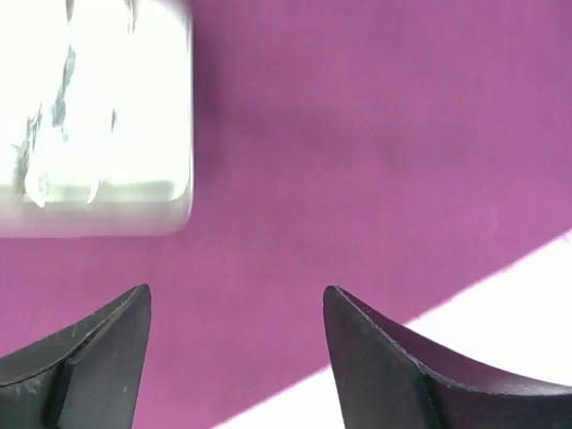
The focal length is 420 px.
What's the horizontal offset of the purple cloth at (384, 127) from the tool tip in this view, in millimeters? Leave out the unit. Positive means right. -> 73
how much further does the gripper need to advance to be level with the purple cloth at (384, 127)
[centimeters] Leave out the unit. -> 9.6
